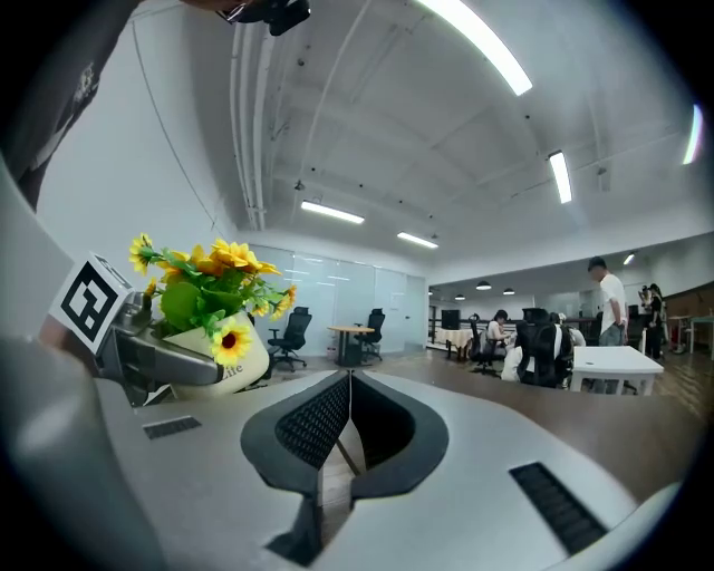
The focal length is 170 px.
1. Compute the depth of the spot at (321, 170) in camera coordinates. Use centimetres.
308.0 cm
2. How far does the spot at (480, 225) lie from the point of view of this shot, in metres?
4.155 m
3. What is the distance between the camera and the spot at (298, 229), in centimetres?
401.1 cm
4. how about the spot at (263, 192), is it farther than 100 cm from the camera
yep
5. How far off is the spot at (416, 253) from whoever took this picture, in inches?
223.5 in
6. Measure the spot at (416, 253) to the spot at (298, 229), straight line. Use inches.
156.2 in
